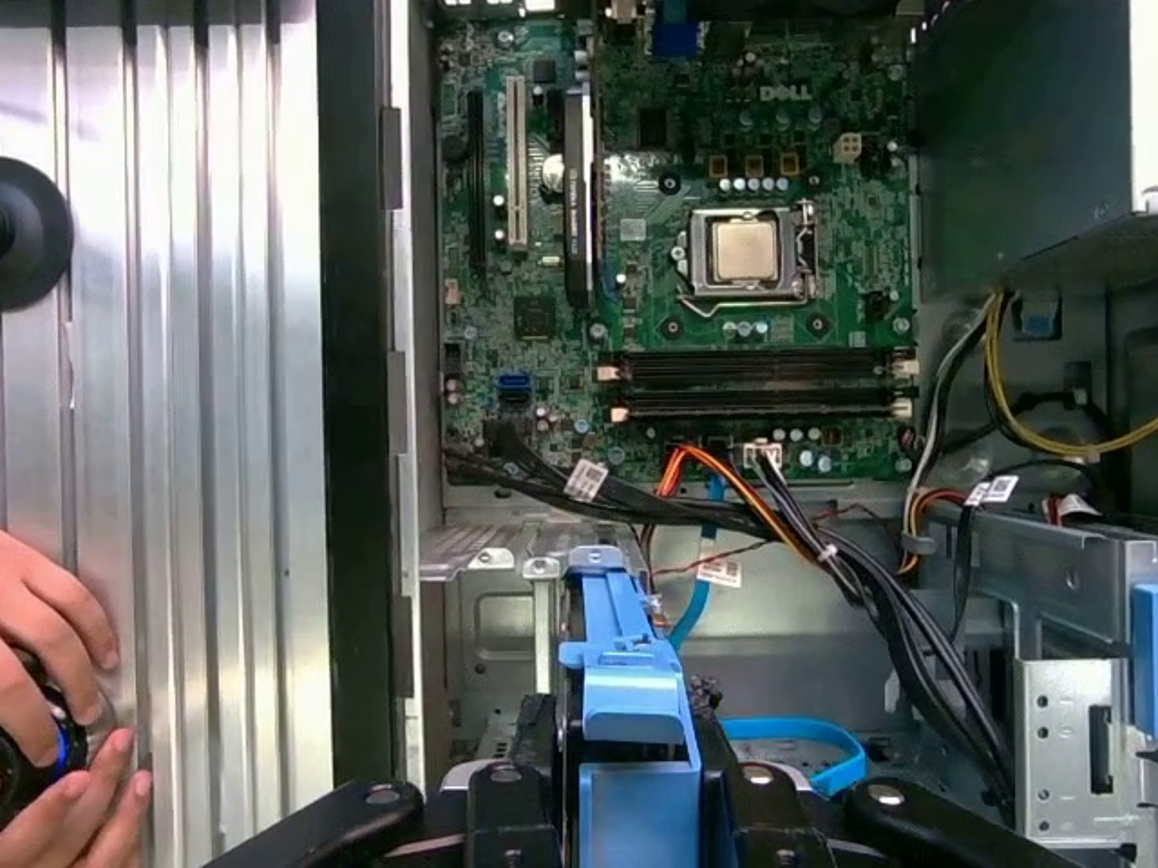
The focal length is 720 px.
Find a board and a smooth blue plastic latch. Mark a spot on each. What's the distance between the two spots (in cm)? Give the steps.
Board: pixel (766, 100), depth ≈ 37.0 cm
Smooth blue plastic latch: pixel (1144, 595), depth ≈ 22.0 cm
Offset in the image plane ≈ 23.9 cm
Depth offset = 37.0 - 22.0 = 15.0 cm
Distance = sqrt(offset in the image plane^2 + depth offset^2) = sqrt(23.9^2 + 15.0^2) = 28.2 cm
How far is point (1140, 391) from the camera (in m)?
0.358
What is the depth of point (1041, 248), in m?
0.276
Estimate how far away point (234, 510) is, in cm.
39.3
